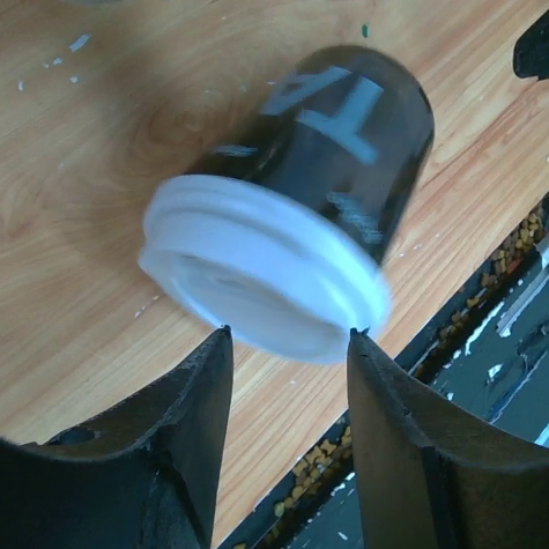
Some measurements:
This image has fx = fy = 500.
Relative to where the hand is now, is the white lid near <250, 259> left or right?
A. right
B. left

B. left

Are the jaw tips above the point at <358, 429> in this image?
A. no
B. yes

B. yes

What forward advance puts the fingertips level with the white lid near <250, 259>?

1.0 cm

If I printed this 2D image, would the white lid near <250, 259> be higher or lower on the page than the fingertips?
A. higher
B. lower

A. higher

